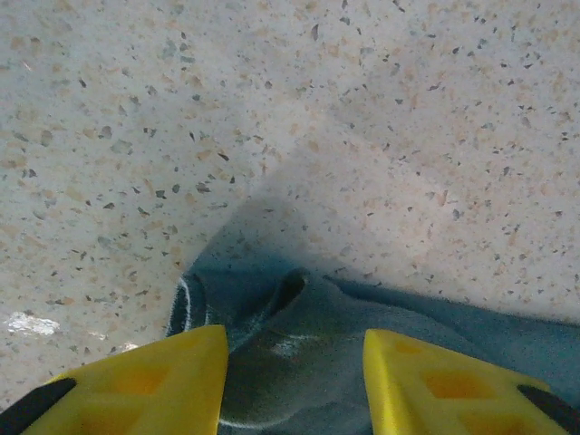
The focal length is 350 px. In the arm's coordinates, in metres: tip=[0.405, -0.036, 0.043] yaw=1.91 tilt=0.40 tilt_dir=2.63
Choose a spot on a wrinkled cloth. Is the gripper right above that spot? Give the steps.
Wrinkled cloth: pixel (296, 323)
Going straight down, the gripper lands at: (276, 312)
Gap right in the picture: about 0.007 m
Gap up in the picture: about -0.005 m
Picture right, in the arm's axes = (cos(yaw), sin(yaw)) = (cos(1.91), sin(1.91)) = (-0.333, 0.943)
Picture up, in the arm's axes = (-sin(yaw), cos(yaw)) = (-0.943, -0.333)
Move = gap right * picture right + gap up * picture up = 0.007 * (-0.333, 0.943) + (-0.005) * (-0.943, -0.333) = (0.002, 0.008) m
Target = tip + move = (0.405, -0.036) + (0.002, 0.008) = (0.407, -0.028) m
Distance to move = sqrt(0.002^2 + 0.008^2) = 0.008 m
Lined up (within 0.02 m)? 0.008 < 0.02, so yes
